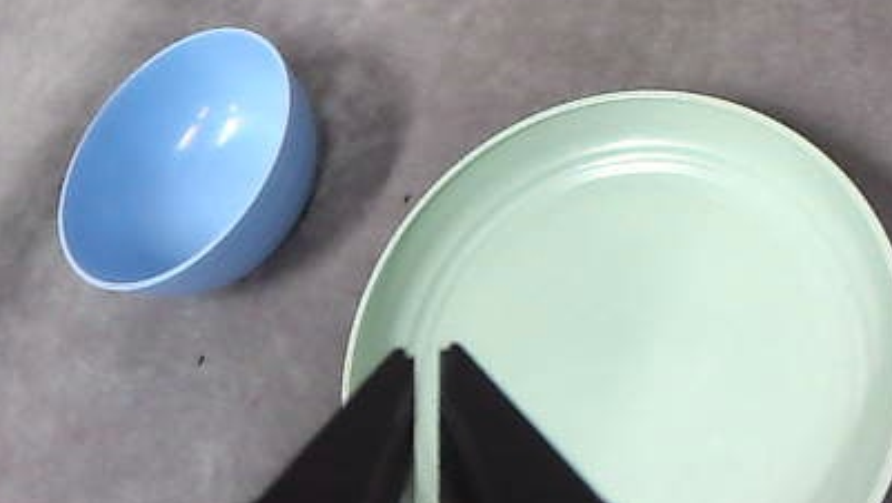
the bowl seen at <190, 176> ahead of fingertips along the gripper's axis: 36.6 cm
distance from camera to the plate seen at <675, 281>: 36.2 cm
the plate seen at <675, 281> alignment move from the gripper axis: 9.1 cm to the right, then 10.7 cm down
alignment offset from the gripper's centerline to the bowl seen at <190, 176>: 11.9 cm to the left, then 13.1 cm down
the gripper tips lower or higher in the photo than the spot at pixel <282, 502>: higher
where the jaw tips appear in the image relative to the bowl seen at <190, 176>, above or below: below
